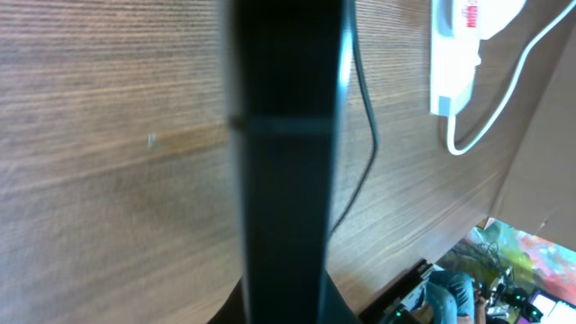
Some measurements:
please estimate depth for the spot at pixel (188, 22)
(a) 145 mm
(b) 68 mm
(a) 145 mm
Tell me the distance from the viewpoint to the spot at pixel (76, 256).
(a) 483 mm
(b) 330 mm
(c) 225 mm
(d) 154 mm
(d) 154 mm
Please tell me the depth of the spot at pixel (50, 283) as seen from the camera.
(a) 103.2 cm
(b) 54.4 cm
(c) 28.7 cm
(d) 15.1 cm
(d) 15.1 cm
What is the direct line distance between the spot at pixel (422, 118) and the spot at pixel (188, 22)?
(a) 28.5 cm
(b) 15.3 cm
(a) 28.5 cm
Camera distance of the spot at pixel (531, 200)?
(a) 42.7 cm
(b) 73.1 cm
(b) 73.1 cm
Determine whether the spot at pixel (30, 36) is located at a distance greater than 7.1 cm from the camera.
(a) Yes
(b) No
(a) Yes
